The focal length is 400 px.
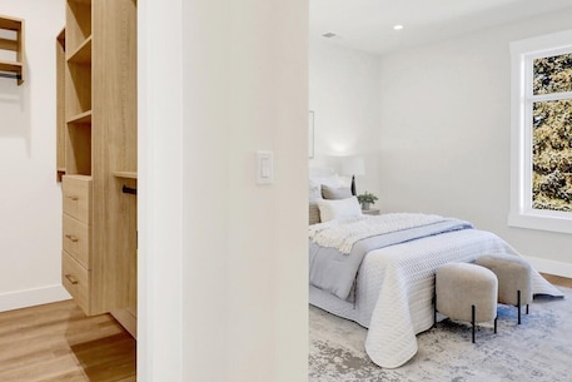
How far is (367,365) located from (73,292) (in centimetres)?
179

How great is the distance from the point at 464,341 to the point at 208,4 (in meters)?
2.66

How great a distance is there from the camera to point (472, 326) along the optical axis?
9.47ft

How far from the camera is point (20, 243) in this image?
3.09 metres

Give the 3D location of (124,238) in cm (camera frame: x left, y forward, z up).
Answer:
(88, 212, -26)

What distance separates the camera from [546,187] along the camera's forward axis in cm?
477

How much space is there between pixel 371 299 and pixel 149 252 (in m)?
2.00

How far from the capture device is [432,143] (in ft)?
18.0

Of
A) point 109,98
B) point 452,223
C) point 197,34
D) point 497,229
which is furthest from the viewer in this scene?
point 497,229

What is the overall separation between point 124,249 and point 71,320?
124cm

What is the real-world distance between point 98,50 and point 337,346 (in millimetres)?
2300

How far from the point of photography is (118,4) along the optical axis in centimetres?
203

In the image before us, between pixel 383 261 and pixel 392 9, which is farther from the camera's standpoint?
pixel 392 9

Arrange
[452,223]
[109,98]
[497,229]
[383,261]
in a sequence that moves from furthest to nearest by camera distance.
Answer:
[497,229]
[452,223]
[383,261]
[109,98]

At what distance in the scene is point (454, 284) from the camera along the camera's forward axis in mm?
2791

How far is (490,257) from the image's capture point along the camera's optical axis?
3.21m

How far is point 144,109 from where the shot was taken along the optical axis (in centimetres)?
122

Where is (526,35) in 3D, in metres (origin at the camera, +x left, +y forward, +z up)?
(-2.62, 4.62, 1.72)

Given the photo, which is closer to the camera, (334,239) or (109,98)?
(109,98)

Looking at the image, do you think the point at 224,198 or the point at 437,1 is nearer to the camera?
the point at 224,198

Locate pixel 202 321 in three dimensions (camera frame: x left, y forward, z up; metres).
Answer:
(0.28, 1.31, -0.43)

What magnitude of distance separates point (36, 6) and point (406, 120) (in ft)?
15.1

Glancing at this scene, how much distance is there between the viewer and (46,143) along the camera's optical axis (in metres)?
3.19
